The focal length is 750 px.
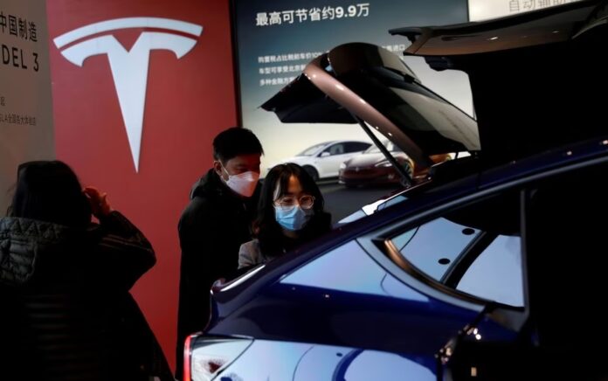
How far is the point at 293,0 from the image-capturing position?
477cm

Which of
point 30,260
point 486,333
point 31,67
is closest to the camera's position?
point 486,333

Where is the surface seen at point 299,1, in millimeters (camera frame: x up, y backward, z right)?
(1207, -4770, -31)

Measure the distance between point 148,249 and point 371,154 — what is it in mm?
2357

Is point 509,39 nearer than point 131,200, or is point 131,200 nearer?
point 509,39

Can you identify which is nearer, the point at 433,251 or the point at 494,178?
the point at 494,178

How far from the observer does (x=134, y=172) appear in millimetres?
5066

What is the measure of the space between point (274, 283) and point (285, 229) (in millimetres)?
972

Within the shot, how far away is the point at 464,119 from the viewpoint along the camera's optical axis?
293 cm

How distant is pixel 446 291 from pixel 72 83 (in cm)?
396

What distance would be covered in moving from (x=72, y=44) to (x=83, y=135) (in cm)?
62

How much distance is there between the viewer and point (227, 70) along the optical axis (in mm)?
4863

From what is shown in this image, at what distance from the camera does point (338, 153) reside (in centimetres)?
477

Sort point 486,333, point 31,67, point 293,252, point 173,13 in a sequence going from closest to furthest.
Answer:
point 486,333
point 293,252
point 31,67
point 173,13

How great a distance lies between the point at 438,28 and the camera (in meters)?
2.31

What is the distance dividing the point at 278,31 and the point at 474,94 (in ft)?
9.10

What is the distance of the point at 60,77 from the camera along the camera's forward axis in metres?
5.05

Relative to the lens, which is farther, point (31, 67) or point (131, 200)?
point (131, 200)

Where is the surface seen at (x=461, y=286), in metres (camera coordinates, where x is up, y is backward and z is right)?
(-0.29, -2.24, 0.47)

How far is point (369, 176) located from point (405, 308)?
3.08 m

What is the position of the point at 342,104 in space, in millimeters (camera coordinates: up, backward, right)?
(279, -2422, 126)

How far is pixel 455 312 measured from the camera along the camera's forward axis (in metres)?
1.64

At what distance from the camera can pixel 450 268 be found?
2.29m
